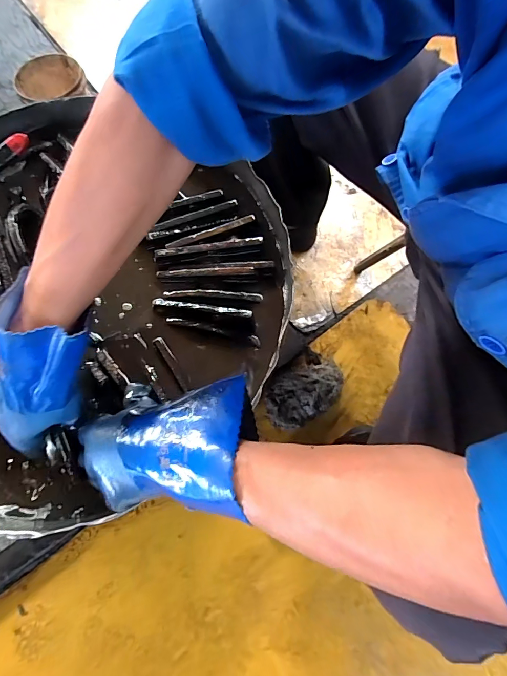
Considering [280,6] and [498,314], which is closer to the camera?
[280,6]

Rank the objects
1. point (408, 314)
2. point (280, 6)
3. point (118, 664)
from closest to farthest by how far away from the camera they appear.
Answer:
1. point (280, 6)
2. point (118, 664)
3. point (408, 314)

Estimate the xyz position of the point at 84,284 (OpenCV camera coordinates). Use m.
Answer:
(-0.146, -0.048, 0.284)

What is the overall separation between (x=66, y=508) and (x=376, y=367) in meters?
0.686

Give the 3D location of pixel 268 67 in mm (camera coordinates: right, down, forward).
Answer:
(8, -164, 198)

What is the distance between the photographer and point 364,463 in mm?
289

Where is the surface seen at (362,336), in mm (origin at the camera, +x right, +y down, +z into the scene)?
(242, -19, 897)

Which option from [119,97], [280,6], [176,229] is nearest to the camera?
[280,6]

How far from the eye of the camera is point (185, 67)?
18.7 centimetres

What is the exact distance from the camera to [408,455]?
294mm

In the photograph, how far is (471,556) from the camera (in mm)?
241

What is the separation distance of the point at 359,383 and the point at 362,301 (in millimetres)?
200

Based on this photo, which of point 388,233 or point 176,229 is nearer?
point 176,229

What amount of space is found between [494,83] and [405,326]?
72.1 centimetres

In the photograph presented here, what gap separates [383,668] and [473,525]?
2.289 ft

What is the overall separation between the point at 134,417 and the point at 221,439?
0.325 feet

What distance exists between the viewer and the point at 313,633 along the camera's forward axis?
0.765 m

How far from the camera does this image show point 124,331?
18.35 inches

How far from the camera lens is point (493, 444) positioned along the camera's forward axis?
0.269 meters

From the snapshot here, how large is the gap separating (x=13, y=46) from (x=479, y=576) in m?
1.703

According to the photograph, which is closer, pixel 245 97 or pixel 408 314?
pixel 245 97

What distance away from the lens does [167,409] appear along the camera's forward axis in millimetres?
338

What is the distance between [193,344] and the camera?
0.478 m
